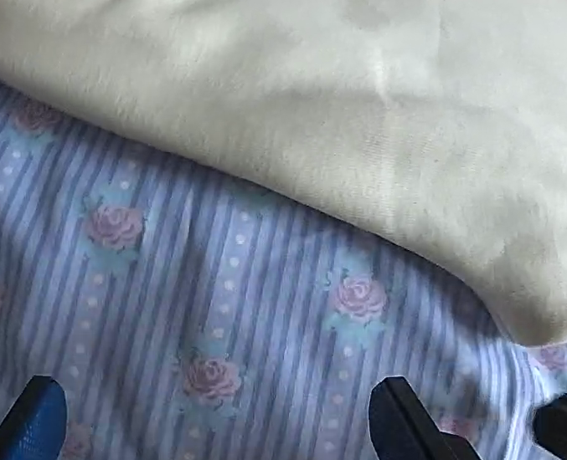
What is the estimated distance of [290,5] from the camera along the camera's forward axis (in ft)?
0.715

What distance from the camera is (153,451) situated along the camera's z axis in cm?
17.9

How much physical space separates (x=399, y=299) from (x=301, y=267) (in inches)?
1.72

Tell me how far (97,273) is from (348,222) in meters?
0.102

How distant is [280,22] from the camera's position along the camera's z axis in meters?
0.210

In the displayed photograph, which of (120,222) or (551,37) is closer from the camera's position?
(120,222)

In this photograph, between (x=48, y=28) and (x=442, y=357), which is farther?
(x=442, y=357)

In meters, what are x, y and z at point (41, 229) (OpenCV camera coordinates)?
(-0.098, -0.001, 0.193)

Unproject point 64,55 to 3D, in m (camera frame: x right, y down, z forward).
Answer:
(-0.084, -0.070, 0.181)

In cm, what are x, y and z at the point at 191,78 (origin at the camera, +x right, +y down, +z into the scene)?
(-3.5, -5.9, 19.1)

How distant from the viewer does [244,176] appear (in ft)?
0.648

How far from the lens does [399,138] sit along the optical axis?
20.8cm

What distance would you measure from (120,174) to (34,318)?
0.069m

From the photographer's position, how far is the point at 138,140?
19.7 centimetres

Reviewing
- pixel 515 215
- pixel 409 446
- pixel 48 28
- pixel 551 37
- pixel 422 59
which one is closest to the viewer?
pixel 409 446

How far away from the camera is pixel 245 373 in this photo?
0.632 feet

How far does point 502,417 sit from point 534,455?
27 mm

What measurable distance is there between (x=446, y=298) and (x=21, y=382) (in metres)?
0.179

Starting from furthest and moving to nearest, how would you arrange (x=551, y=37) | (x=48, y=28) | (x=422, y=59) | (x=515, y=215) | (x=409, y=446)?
(x=551, y=37), (x=422, y=59), (x=515, y=215), (x=48, y=28), (x=409, y=446)

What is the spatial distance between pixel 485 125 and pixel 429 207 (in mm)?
60

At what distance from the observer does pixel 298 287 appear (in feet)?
0.674

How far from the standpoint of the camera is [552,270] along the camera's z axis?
19.4 cm

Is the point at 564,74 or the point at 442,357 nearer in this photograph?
the point at 442,357
